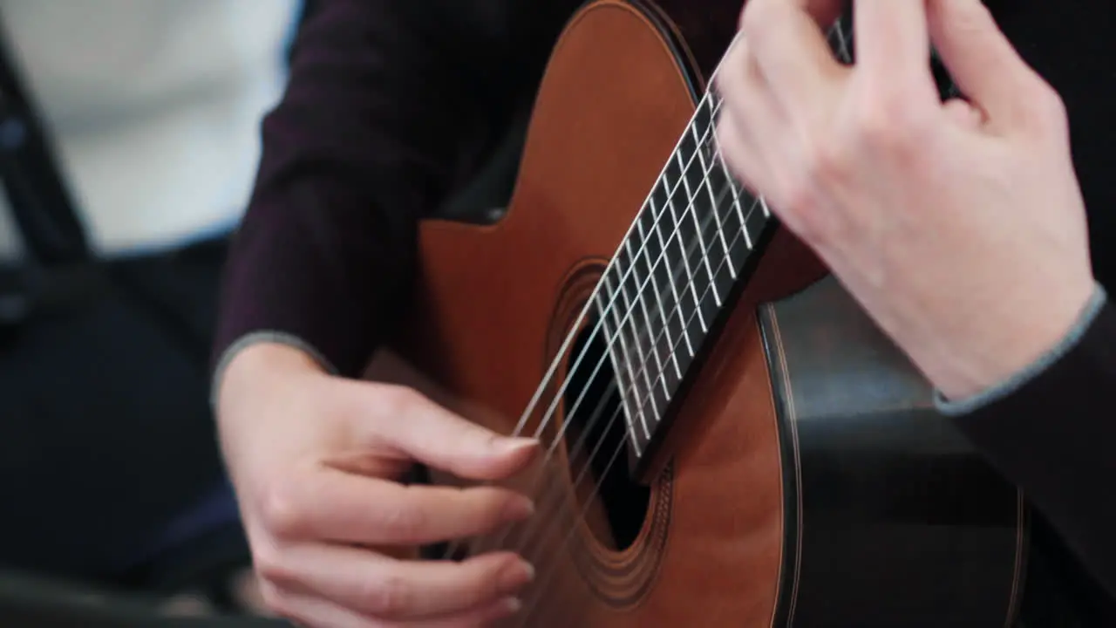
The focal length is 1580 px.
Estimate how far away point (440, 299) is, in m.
0.774
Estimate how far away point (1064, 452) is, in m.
0.468
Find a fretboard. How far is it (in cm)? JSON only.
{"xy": [681, 270], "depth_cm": 57.0}
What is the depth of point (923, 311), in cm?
46.4
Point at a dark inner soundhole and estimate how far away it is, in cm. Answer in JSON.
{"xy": [601, 444], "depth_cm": 65.2}
